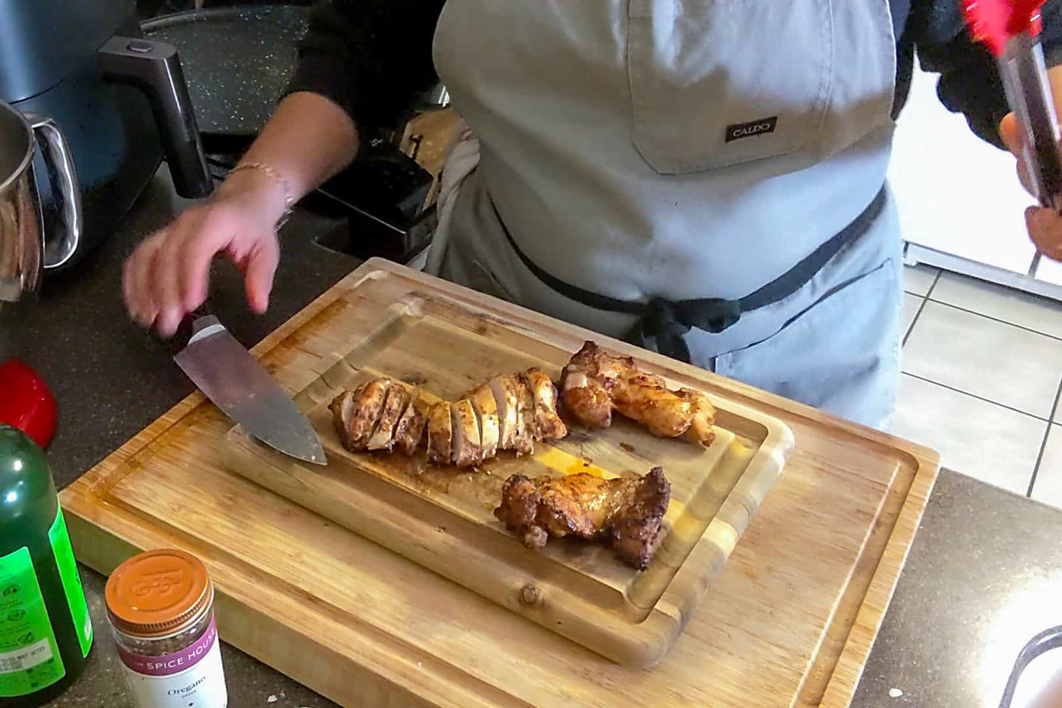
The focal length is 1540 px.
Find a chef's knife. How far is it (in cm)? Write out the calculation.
Position in the image: (243, 387)
Endpoints: (181, 325), (320, 464)
Apparent span = sqrt((320 - 181)^2 + (464 - 325)^2) = 197 px
Real span ≈ 13.6 cm
Depth = focal length * real span / apparent span = 1540 * 13.6 / 197 = 106.3 cm
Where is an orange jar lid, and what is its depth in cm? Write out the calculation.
Position in the image: (158, 593)
Endpoints: (107, 607), (208, 579)
Apparent span = sqrt((208 - 107)^2 + (607 - 579)^2) = 105 px
Real span ≈ 5.6 cm
Depth = focal length * real span / apparent span = 1540 * 5.6 / 105 = 82.1 cm
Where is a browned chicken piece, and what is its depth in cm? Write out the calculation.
Position in the image: (589, 512)
Endpoints: (498, 505), (662, 516)
Apparent span = sqrt((662 - 498)^2 + (516 - 505)^2) = 164 px
Real span ≈ 10.3 cm
Depth = focal length * real span / apparent span = 1540 * 10.3 / 164 = 96.7 cm
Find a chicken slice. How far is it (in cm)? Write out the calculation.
Position in the image: (524, 417)
Endpoints: (522, 375), (525, 453)
Apparent span = sqrt((525 - 522)^2 + (453 - 375)^2) = 78 px
Real span ≈ 5.3 cm
Depth = focal length * real span / apparent span = 1540 * 5.3 / 78 = 104.6 cm
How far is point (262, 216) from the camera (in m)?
1.146
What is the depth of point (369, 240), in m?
1.352
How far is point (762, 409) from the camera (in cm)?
109.9
